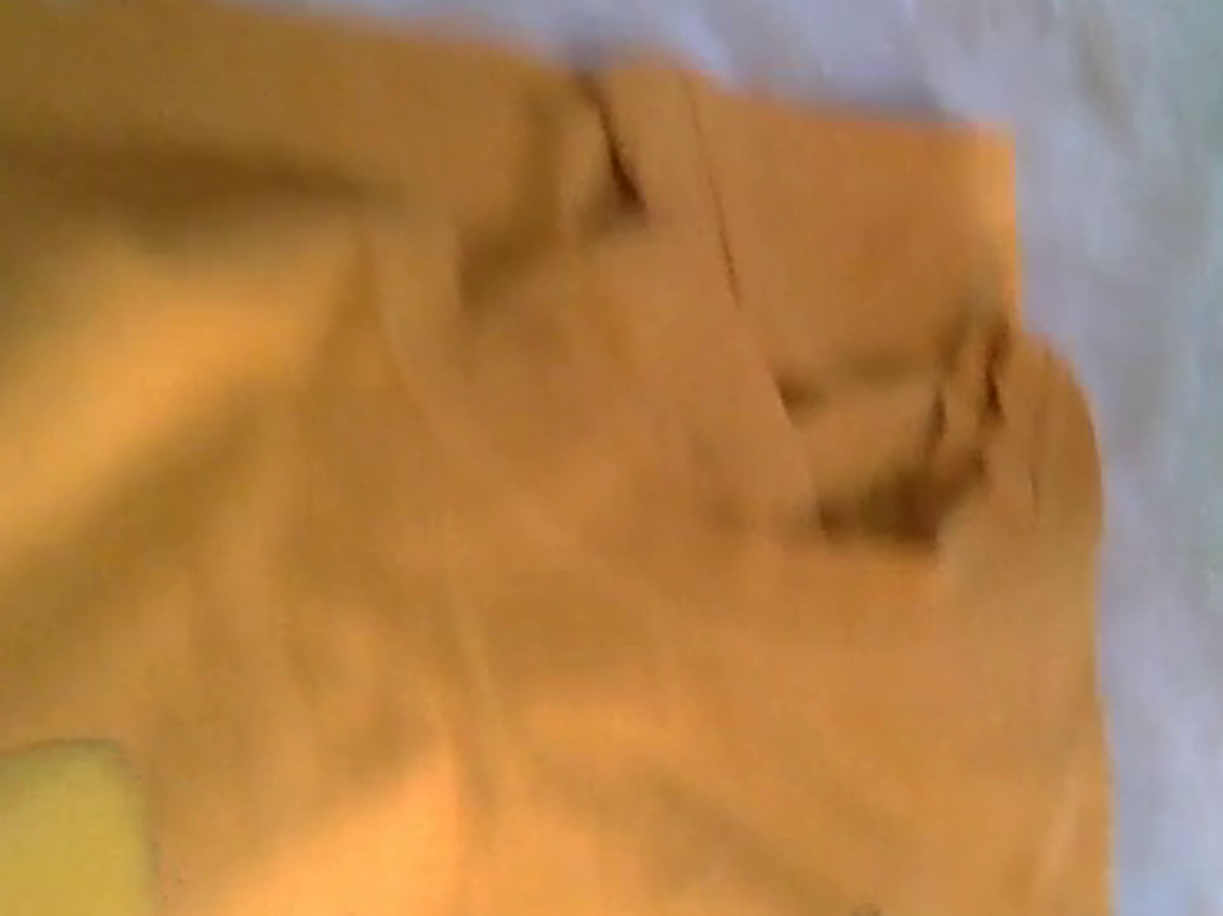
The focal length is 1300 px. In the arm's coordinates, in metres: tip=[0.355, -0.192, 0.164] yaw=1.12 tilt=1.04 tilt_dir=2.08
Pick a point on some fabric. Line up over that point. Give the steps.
Fabric: at (535, 482)
Going straight down, the gripper lands at: (176, 795)
Offset right in the picture ≈ 0.056 m
Offset up in the picture ≈ 0.053 m
Picture right, in the arm's axes = (cos(yaw), sin(yaw)) = (cos(1.12), sin(1.12)) = (0.436, 0.900)
Picture up, in the arm's axes = (-sin(yaw), cos(yaw)) = (-0.900, 0.436)
Move = offset right × picture right + offset up × picture up = 0.056 × (0.436, 0.900) + 0.053 × (-0.900, 0.436) = (-0.023, 0.074) m
Target = tip + move = (0.355, -0.192) + (-0.023, 0.074) = (0.332, -0.118) m
Length of the move = √((-0.023)² + 0.074²) = 0.077 m
Already lined up (within 0.02 m)? 0.077 ≥ 0.02, so no
